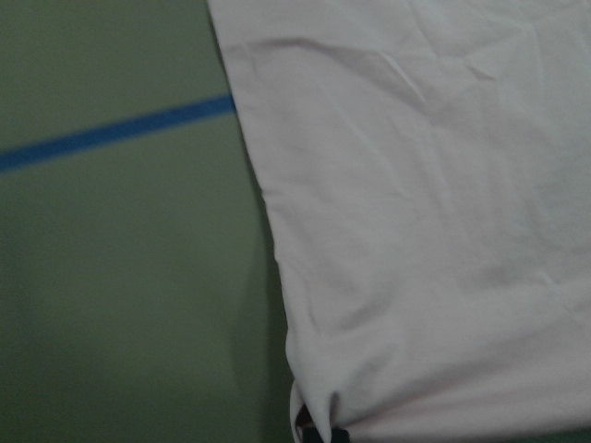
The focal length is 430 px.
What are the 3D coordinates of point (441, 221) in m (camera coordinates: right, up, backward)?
(0.075, 0.001, -0.221)

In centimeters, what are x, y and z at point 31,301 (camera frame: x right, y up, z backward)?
(-12.4, -3.6, -20.2)

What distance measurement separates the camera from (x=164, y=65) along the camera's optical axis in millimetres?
232

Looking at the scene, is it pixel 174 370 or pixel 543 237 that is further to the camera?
pixel 543 237

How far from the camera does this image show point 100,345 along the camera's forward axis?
20.1cm

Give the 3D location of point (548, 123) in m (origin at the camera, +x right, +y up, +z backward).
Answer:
(0.141, 0.056, -0.239)

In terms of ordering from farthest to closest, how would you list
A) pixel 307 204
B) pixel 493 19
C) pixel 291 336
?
pixel 493 19
pixel 307 204
pixel 291 336

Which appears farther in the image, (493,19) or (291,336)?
(493,19)

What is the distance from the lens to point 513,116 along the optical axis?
23.8cm

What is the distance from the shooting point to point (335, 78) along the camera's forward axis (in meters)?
0.235

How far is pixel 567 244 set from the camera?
0.732ft

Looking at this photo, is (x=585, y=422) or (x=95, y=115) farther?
(x=95, y=115)

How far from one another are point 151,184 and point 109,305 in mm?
62

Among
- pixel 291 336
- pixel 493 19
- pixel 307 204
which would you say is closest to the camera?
pixel 291 336

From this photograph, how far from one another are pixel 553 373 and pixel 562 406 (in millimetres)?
15

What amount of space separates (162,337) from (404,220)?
5.18 inches

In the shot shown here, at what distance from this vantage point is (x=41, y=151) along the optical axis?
0.710 feet

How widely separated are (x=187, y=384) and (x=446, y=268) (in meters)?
0.137

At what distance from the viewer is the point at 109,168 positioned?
0.218 m

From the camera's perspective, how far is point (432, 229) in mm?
220

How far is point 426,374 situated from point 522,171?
12.2 cm

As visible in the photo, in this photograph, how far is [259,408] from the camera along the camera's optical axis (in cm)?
19.9
